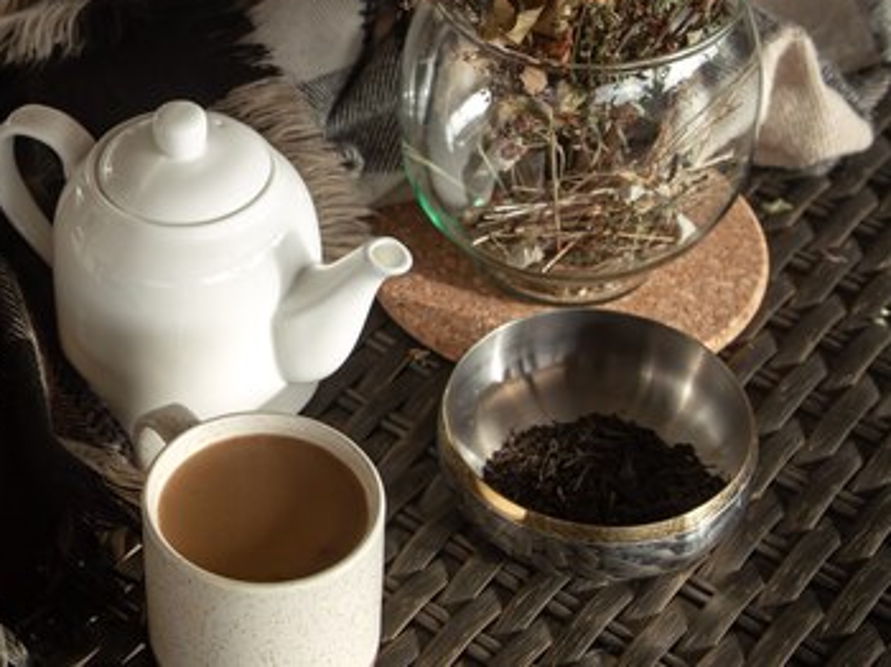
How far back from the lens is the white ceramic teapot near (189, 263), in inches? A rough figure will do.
41in
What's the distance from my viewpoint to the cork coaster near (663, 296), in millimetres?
1180mm
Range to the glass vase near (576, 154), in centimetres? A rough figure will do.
112cm
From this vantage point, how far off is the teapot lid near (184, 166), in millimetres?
1056mm
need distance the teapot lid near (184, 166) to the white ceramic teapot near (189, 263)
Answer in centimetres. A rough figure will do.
4cm
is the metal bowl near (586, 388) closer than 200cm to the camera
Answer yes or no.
Yes
